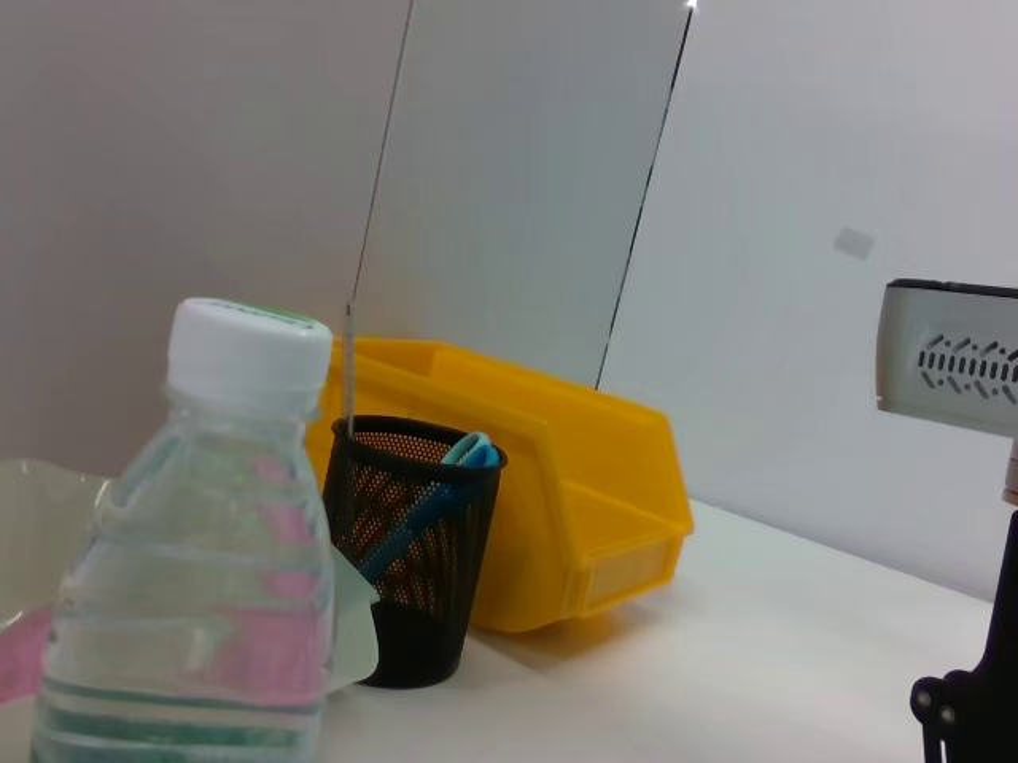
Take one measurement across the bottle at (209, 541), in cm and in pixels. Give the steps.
Actual size ≈ 4.8 cm
Opposite edges: (91, 527), (329, 556)
Size in pixels = √((329 - 91)² + (556 - 527)²) = 240 px
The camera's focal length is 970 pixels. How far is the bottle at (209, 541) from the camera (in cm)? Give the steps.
Depth = focal length × actual size / size in pixels = 970 × 4.8 / 240 = 19.4 cm
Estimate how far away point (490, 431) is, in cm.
49.1
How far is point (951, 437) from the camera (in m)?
0.83
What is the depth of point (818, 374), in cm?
87.5
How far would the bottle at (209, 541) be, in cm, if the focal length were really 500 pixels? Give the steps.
Depth = focal length × actual size / size in pixels = 500 × 4.8 / 240 = 10.0 cm
